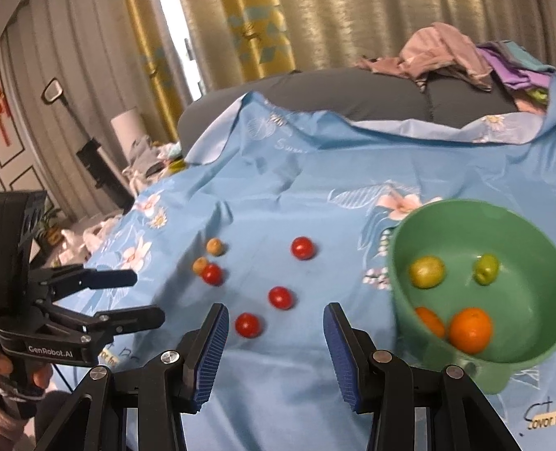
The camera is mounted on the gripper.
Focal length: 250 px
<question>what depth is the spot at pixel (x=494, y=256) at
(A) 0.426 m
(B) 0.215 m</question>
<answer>B</answer>
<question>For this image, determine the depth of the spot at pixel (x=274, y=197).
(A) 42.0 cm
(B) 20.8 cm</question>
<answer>A</answer>
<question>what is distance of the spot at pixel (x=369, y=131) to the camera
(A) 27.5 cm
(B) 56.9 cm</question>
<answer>B</answer>
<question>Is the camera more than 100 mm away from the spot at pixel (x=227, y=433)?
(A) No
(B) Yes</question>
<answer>B</answer>
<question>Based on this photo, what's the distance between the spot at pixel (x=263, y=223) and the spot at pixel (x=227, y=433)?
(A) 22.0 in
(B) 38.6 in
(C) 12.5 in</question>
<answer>C</answer>
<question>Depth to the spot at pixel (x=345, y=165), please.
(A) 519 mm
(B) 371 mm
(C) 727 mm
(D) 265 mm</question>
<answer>A</answer>
